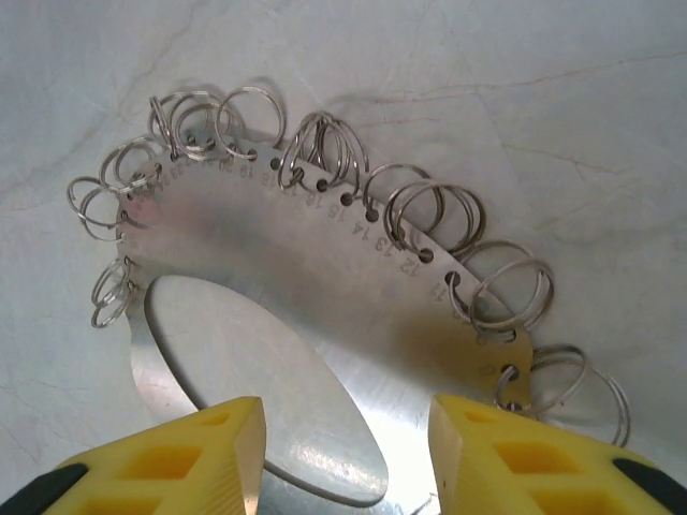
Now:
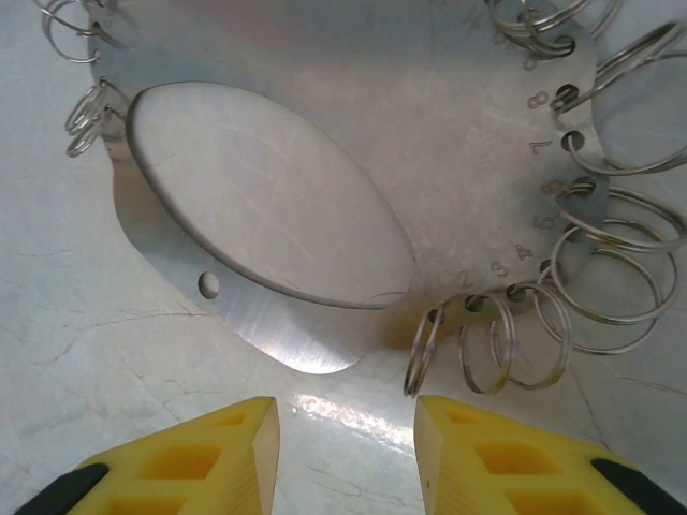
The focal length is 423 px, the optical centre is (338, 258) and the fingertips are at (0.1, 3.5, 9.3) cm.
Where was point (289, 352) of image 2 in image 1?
out of view
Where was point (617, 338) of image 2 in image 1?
out of view
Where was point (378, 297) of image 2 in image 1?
[363, 495]
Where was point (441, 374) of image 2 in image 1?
out of view
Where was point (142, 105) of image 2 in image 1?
[160, 286]
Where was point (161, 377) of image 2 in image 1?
out of view
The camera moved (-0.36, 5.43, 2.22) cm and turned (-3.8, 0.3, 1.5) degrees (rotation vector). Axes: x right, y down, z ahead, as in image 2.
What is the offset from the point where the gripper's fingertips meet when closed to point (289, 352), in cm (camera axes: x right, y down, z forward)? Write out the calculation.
Same point in image 1: out of view, so can't triangulate
Depth by eye ≈ 12.9 cm
Right of the camera = (x - centre x) * depth / focal length = (289 - 338) * 12.9 / 423 = -1.5 cm
Down from the camera = (y - centre y) * depth / focal length = (352 - 258) * 12.9 / 423 = 2.9 cm
From the fingertips = (right, down, depth) - fingertips = (-1.5, 2.9, 12.9) - (0.1, 3.5, 9.3) = (-1.6, -0.6, 3.6) cm
Between the fingers? no
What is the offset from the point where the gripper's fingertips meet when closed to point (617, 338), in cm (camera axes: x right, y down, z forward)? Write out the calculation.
Same point in image 1: out of view, so can't triangulate
Depth by eye ≈ 8.9 cm
Right of the camera = (x - centre x) * depth / focal length = (617 - 338) * 8.9 / 423 = 5.9 cm
Down from the camera = (y - centre y) * depth / focal length = (338 - 258) * 8.9 / 423 = 1.7 cm
From the fingertips = (right, down, depth) - fingertips = (5.9, 1.7, 8.9) - (0.1, 3.5, 9.3) = (5.8, -1.8, -0.4) cm
Between the fingers? no
